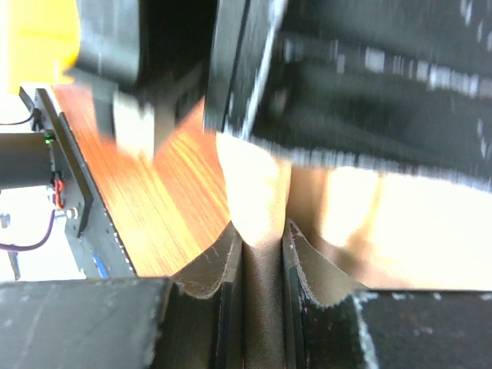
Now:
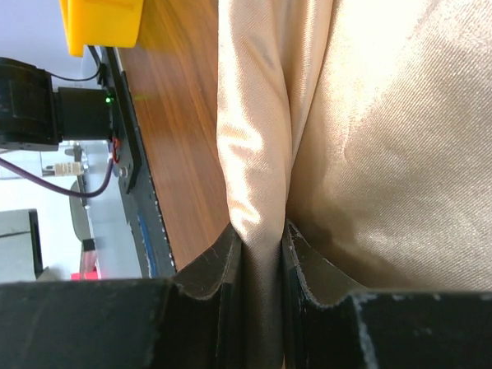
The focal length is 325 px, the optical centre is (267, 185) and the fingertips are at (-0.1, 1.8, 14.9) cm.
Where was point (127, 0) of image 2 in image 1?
[66, 34]
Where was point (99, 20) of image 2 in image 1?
[38, 54]
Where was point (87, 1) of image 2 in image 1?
[24, 34]
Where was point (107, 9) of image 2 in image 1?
[46, 43]
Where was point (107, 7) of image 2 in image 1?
[46, 41]
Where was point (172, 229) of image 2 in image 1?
[138, 255]
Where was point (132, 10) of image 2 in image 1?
[71, 43]
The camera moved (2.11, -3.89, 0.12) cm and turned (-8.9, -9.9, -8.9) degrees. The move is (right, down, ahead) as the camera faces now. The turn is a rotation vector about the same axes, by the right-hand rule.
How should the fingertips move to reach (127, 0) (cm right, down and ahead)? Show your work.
Same point in image 1: (66, 34)
Lens distortion: small
Without the rotation = (66, 34) rotated by (8.9, 9.9, 8.9) degrees = (151, -43)
Shift in y = -43 − 0 = -43 px
Pixels from centre = -43 − 185 = -228 px
Depth = (focal length × move down − pixels from centre × move ahead) ÷ shift = (325 × (-3.89) − (-228) × 0.12) ÷ (-43) = (-1264.25 − (-27.36)) ÷ (-43) = -1236.89 ÷ (-43) = 28.8 cm
Right of the camera ≈ -12.7 cm
Down from the camera ≈ -16.6 cm
Offset = (right, down, depth) − fingertips = (-12.7, -16.6, 28.8) − (-0.1, 1.8, 14.9) = (-12.6, -18.4, 13.9) cm
If I closed now, would that point be between the fingertips? no
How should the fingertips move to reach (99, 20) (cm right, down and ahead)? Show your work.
Same point in image 1: (38, 54)
Lens distortion: small
Without the rotation = (38, 54) rotated by (8.9, 9.9, 8.9) degrees = (124, -23)
Shift in y = -23 − 20 = -43 px
Pixels from centre = -23 − 185 = -208 px
Depth = (focal length × move down − pixels from centre × move ahead) ÷ shift = (325 × (-3.89) − (-208) × 0.12) ÷ (-43) = (-1264.25 − (-24.96)) ÷ (-43) = -1239.29 ÷ (-43) = 28.8 cm
Right of the camera ≈ -15.2 cm
Down from the camera ≈ -14.9 cm
Offset = (right, down, depth) − fingertips = (-15.2, -14.9, 28.8) − (-0.1, 1.8, 14.9) = (-15.1, -16.7, 13.9) cm
If I closed now, would that point be between the fingertips? no
